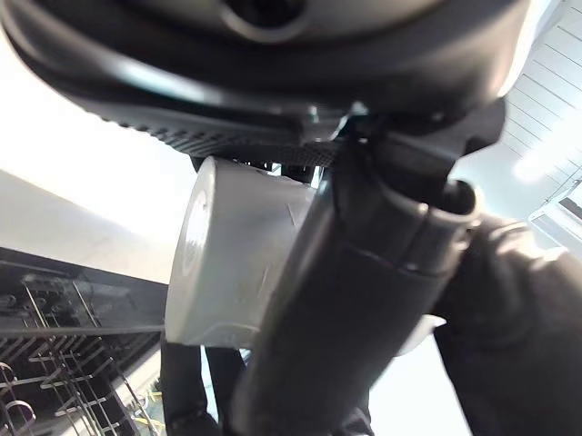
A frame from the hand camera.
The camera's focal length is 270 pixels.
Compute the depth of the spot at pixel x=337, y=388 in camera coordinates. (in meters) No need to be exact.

0.07 m

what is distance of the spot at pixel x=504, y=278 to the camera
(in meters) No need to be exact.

0.07 m

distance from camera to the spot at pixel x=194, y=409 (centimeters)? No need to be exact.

12 cm

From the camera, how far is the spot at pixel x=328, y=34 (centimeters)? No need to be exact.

4 cm

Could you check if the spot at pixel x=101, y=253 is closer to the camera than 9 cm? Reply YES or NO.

NO

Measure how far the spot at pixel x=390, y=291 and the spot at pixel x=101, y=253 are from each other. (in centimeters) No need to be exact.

21 cm

